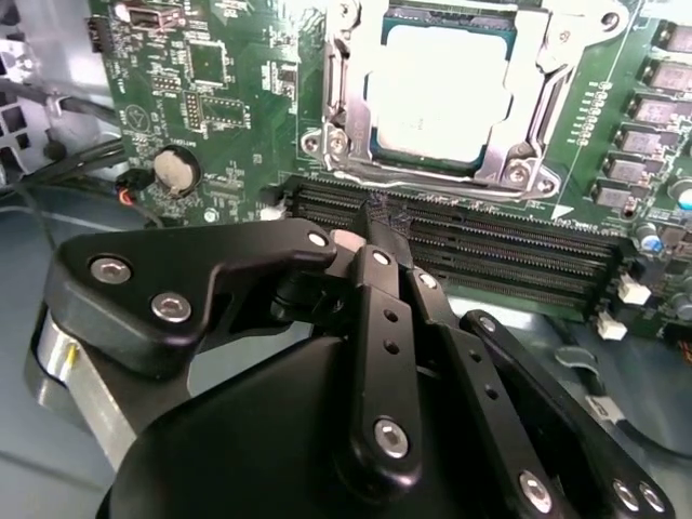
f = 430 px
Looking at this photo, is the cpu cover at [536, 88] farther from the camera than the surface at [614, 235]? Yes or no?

no

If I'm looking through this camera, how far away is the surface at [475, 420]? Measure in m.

about 0.075 m

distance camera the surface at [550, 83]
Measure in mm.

about 139 mm

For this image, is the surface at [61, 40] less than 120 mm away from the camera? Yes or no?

no

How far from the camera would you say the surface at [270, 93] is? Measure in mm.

about 171 mm

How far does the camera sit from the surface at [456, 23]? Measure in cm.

about 13.5 cm

